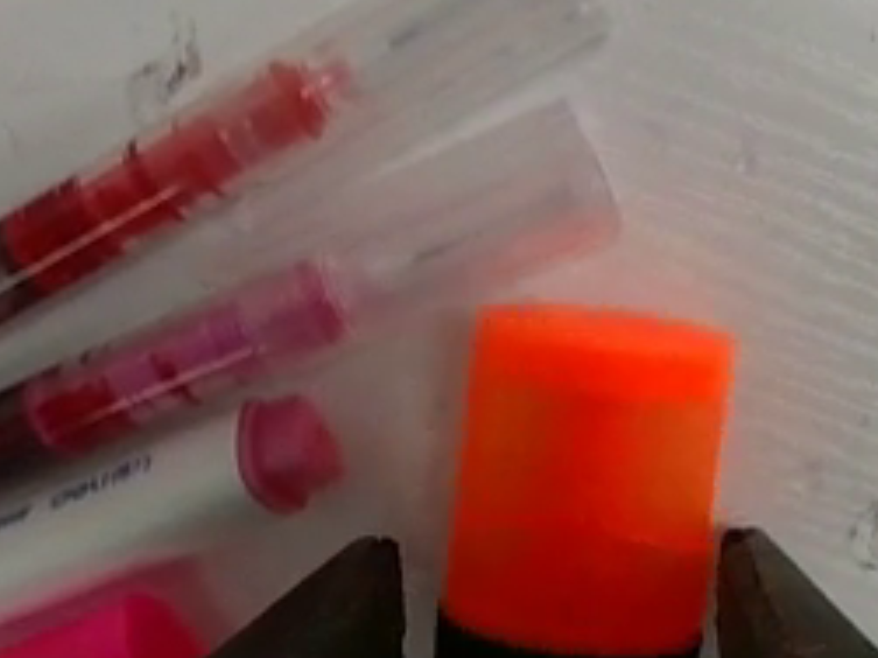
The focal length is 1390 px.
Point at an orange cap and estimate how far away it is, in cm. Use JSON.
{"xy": [575, 484], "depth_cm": 13.4}
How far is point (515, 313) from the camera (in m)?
0.14
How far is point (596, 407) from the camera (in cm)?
13.3
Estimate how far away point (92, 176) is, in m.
0.14
